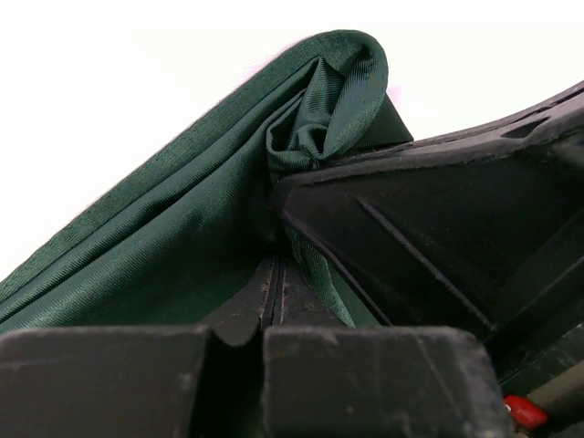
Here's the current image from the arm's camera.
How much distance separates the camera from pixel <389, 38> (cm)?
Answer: 13.9 cm
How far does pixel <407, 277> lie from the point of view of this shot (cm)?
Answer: 9.7 cm
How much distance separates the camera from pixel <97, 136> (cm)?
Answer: 10.5 cm
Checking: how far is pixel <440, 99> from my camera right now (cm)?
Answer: 16.4 cm
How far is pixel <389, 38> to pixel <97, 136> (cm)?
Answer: 11.2 cm
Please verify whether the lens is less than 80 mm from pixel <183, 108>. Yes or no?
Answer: no
